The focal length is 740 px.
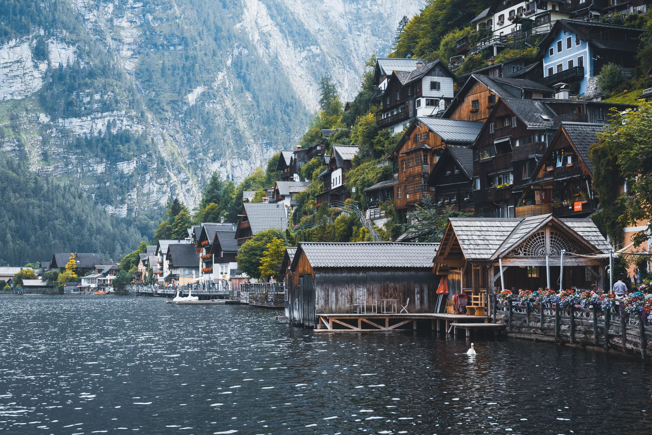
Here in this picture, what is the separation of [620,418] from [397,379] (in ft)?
34.1

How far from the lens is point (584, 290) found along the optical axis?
40.3 metres

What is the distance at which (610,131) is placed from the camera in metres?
51.6

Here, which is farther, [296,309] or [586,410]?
[296,309]

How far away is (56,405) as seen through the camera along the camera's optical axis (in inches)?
1059

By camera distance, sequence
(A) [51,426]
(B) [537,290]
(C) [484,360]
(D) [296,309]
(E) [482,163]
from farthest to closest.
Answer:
(E) [482,163], (D) [296,309], (B) [537,290], (C) [484,360], (A) [51,426]

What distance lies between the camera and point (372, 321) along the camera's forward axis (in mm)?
55461

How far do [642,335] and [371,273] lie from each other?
2463cm

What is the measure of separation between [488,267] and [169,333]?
27.0 m

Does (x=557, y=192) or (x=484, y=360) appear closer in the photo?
(x=484, y=360)

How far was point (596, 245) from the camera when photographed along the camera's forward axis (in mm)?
46845

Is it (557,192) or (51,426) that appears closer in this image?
(51,426)

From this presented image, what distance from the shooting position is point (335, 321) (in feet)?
177

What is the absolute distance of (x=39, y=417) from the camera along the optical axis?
24630mm

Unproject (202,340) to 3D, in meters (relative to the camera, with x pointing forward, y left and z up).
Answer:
(52.43, 8.81, -8.76)

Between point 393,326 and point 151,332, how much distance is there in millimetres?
21020

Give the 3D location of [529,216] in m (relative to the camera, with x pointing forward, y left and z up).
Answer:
(53.35, -14.72, 0.04)

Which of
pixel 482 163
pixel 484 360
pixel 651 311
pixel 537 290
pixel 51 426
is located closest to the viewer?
pixel 51 426

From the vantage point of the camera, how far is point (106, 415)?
974 inches

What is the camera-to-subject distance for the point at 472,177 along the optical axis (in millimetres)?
74717

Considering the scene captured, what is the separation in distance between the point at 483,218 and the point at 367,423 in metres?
28.7

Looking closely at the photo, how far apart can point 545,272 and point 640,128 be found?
41.1 feet

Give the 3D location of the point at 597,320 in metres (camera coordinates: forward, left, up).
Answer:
(37.22, -13.70, -5.20)
